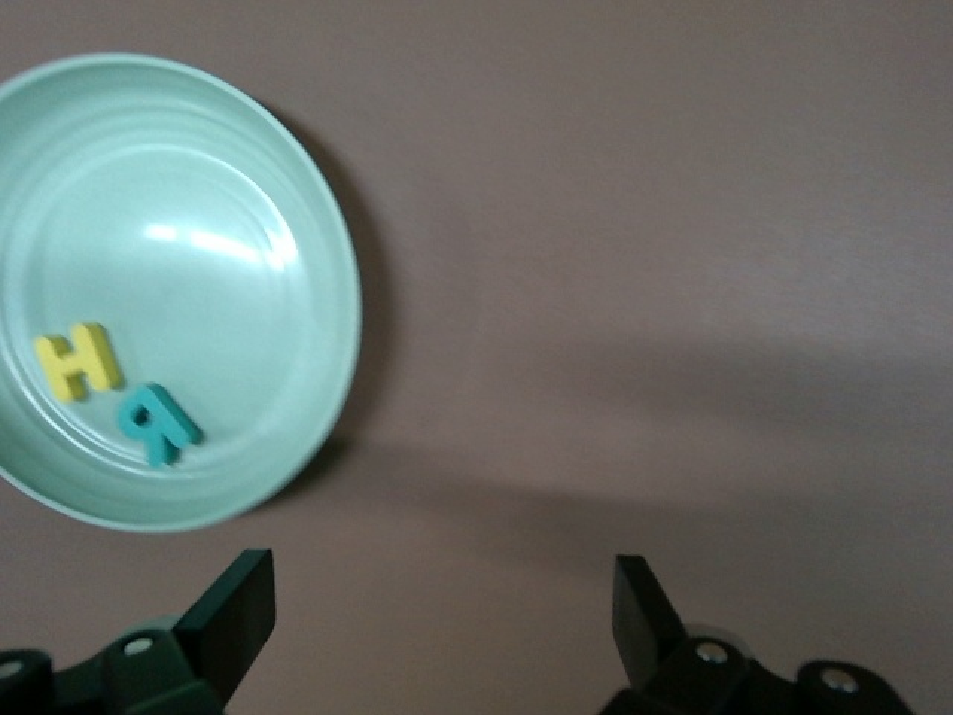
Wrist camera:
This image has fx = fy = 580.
[request] The mint green plate at (170, 219) right or left of gripper?
[reply] left
[request] which way should the gripper go, right or left, to line up with the teal toy letter at (151, 417)?
[reply] left
[request] With this view, which vertical direction should the gripper go to avoid bumping into the teal toy letter at (151, 417)?
[reply] down
[request] Which vertical direction in the image is the teal toy letter at (151, 417) from the mint green plate at (170, 219)? Answer up or down.
[reply] down
